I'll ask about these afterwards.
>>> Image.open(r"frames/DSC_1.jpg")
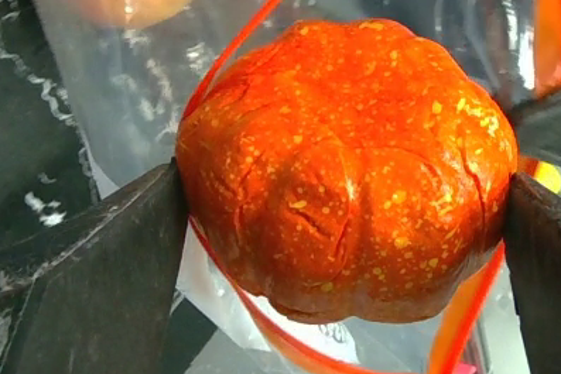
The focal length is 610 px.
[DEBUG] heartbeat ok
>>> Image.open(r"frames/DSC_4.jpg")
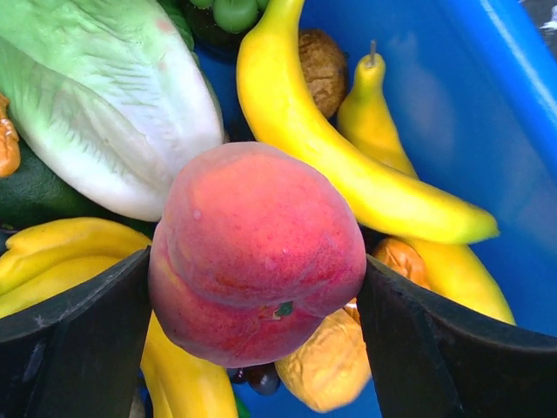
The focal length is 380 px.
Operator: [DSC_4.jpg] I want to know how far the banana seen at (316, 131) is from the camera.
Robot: I'd estimate 17.3 cm.
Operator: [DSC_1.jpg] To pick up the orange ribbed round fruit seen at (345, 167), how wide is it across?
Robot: Maybe 6.9 cm.
